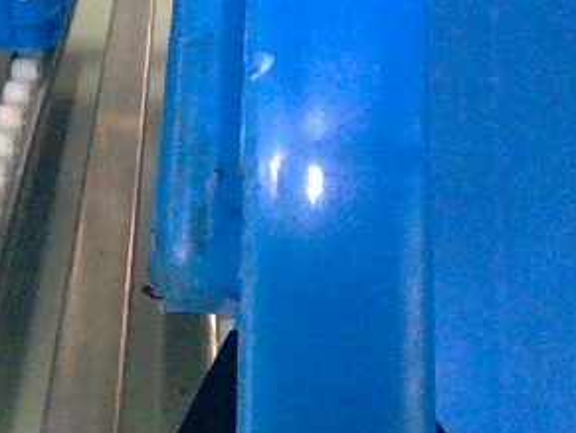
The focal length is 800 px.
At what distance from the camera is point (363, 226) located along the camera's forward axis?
6.5cm

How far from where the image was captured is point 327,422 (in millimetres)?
63

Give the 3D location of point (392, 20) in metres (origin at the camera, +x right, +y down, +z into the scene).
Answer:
(0.009, -0.016, 0.067)

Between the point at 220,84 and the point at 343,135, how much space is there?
0.015 m

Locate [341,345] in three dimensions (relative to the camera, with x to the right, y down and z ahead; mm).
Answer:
(4, 10, 64)

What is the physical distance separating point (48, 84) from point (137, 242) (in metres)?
0.241

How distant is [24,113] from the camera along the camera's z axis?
0.629 m

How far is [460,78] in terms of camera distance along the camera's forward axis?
255 millimetres

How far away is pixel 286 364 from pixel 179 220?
0.069 feet

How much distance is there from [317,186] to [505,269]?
7.05 inches

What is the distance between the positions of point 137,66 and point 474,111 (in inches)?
17.79

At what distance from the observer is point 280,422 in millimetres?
63

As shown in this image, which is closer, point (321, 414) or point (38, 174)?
point (321, 414)

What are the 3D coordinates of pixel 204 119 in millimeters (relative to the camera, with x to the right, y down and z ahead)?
(-8, -9, 76)

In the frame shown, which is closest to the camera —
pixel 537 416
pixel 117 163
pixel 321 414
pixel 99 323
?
pixel 321 414

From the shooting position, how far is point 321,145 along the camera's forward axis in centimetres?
6.5

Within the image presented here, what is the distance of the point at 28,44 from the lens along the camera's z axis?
0.674 m

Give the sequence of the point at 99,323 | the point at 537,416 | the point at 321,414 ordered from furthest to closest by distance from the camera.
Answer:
1. the point at 99,323
2. the point at 537,416
3. the point at 321,414

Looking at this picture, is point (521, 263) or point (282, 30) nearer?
point (282, 30)

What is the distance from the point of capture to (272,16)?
67 mm

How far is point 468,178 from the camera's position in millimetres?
243

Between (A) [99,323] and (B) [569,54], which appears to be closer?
(B) [569,54]
